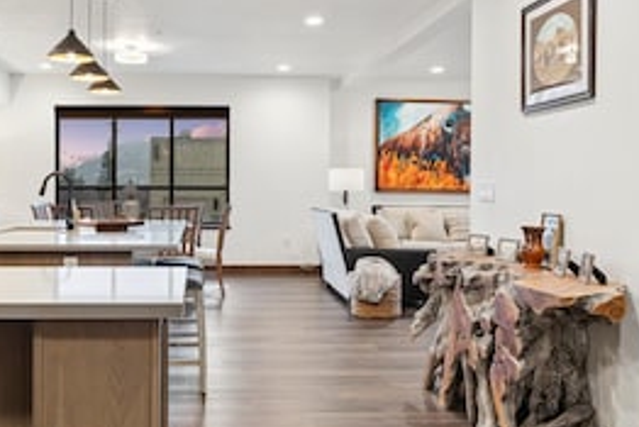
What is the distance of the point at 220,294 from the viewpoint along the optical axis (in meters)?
7.78

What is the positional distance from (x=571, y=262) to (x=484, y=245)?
1.05 metres

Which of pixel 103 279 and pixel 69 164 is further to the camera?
pixel 69 164

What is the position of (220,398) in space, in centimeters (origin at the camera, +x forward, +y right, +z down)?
(407, -56, 101)

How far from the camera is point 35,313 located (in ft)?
5.44

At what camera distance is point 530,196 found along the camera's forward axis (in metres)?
4.10

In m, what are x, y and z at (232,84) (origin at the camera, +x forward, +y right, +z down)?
(10.05, -1.22, -1.79)

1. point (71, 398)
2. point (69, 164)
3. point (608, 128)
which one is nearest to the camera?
point (71, 398)

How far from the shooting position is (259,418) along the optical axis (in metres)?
3.76

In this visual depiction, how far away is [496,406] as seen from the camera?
3.42 meters

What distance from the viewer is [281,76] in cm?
1010

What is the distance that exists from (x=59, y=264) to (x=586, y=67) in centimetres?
277

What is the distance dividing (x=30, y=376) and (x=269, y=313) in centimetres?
497

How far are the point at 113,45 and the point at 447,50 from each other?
353 cm

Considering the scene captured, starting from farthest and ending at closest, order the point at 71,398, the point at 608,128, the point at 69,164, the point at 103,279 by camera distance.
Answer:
1. the point at 69,164
2. the point at 608,128
3. the point at 103,279
4. the point at 71,398

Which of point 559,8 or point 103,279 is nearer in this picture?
point 103,279

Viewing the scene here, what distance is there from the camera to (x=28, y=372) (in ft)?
6.47

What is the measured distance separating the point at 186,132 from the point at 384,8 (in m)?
4.42

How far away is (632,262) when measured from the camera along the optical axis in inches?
124

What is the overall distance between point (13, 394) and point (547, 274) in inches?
97.3

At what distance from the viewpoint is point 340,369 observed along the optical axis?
485cm

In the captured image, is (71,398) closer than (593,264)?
Yes

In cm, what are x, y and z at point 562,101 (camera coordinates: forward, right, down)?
(367, 113, -54)
